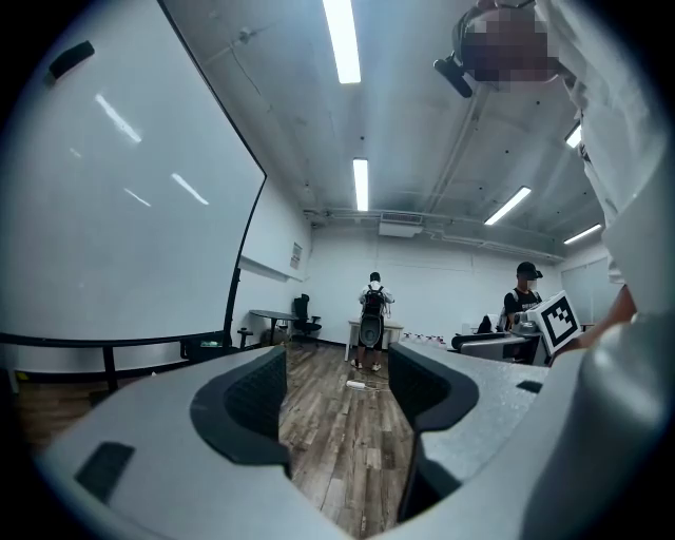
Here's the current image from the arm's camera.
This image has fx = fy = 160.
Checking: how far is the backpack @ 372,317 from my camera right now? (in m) I'd estimate 2.49 m.
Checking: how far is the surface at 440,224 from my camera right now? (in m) I'd estimate 3.41 m.
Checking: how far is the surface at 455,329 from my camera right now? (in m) I'd estimate 3.39 m.
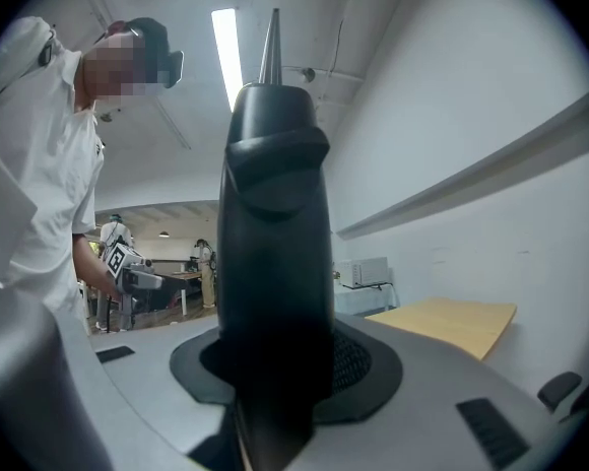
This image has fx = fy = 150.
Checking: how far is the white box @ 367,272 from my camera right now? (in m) I'd estimate 1.38 m.
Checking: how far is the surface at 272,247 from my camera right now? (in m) I'd estimate 0.07 m.
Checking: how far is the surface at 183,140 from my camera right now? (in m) I'd estimate 2.42 m.
